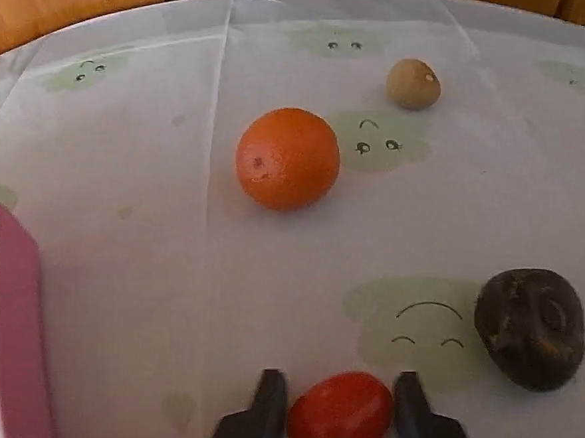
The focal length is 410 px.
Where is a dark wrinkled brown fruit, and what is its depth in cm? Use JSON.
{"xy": [531, 338], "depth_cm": 11.4}
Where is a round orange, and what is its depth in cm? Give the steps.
Pixel: (286, 158)
Opposite edges: (235, 171), (338, 147)
Span in the image = √((338 − 235)² + (171 − 147)²) = 106 px
True span ≈ 3.8 cm
Distance from the camera = focal length × true span / span in the image = 410 × 3.8 / 106 = 14.7 cm
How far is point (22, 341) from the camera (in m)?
0.103
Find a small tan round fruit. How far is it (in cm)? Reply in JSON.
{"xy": [413, 83], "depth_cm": 18.3}
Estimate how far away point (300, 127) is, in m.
0.137
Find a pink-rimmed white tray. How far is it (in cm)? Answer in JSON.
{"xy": [22, 317], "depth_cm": 10.8}
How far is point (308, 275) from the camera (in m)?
0.145
